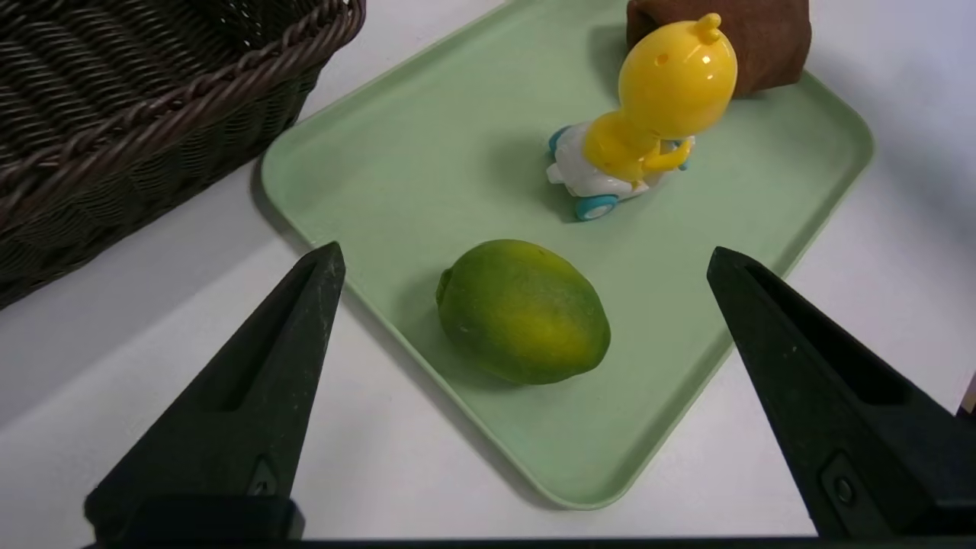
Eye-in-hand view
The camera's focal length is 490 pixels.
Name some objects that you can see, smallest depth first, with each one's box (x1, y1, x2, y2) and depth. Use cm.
- brown wicker basket: [0, 0, 365, 308], 16.9 cm
- green lime: [436, 240, 611, 384], 21.5 cm
- yellow toy figure: [547, 14, 737, 220], 22.0 cm
- green tray: [262, 0, 872, 509], 30.7 cm
- brown cloth object: [627, 0, 812, 97], 32.4 cm

